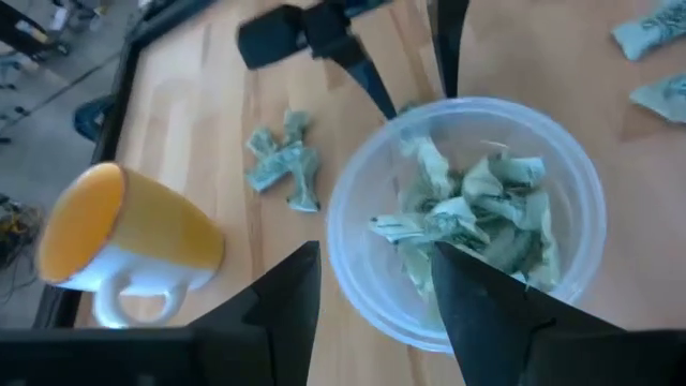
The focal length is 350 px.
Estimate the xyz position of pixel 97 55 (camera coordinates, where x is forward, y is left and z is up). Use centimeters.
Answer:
(307.4, 223.1, 126.3)

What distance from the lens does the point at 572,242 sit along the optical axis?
0.120 metres

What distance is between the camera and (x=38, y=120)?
306.9 cm

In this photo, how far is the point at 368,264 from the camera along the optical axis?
6.20 inches

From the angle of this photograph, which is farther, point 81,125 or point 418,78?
point 81,125

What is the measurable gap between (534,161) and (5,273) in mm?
3108

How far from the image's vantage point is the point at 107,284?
0.214 metres

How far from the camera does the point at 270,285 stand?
0.245ft

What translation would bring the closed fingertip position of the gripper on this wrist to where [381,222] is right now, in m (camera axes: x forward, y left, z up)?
(0.064, -0.007, 0.006)

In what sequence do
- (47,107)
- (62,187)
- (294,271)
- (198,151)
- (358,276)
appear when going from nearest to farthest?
1. (294,271)
2. (358,276)
3. (198,151)
4. (62,187)
5. (47,107)

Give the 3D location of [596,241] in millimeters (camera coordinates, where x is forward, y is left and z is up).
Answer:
(111, -81, -15)

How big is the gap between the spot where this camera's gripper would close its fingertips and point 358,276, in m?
0.040

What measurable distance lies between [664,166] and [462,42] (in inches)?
6.34

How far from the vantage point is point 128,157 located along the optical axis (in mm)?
439

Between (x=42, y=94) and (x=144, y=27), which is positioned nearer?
(x=144, y=27)

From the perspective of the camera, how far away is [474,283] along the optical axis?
7.8 centimetres

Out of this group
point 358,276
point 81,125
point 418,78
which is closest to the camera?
point 358,276

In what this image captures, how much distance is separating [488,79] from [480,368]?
22.6cm

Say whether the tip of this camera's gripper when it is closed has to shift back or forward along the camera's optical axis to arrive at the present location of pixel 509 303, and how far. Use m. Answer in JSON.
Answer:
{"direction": "back", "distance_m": 0.043}

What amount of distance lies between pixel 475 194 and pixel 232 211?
0.756 ft

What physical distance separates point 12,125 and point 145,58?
3.982 m

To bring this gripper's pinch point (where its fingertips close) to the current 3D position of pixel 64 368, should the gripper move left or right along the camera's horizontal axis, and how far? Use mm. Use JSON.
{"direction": "left", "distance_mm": 39}

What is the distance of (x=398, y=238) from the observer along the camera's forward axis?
0.563ft

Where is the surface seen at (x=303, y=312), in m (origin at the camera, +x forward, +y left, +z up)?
(0.081, 0.010, -0.027)

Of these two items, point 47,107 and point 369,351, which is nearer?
point 369,351

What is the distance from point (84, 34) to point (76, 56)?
1.008 ft

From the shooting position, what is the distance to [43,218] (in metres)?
2.295
